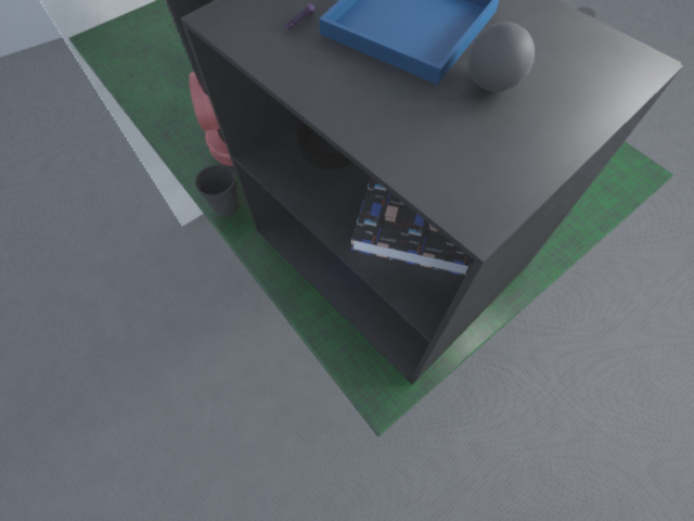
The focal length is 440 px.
Operator: What's the spatial distance between the ball @ column 501, row 56 and the cup @ column 216, row 185? Use cm.
Robot: 62.4 cm
Operator: Give me the depth of the cup @ column 216, row 185. Use cm.
Robot: 86.1 cm
Operator: distance from camera to the spot at pixel column 299, row 227? Use cm.
Robot: 84.9 cm
Operator: Which one is farther, camera-wise: the spot at pixel column 105, row 221 or the ball @ column 501, row 56?
Robot: The spot at pixel column 105, row 221
